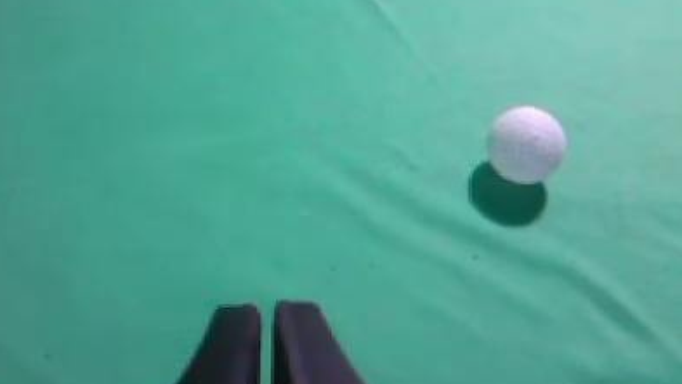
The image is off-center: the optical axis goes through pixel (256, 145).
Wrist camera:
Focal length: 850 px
Input: xyz of the ball relative to the camera, in m, axes x right, y down, z forward.
Output: [0.137, -0.001, 0.433]
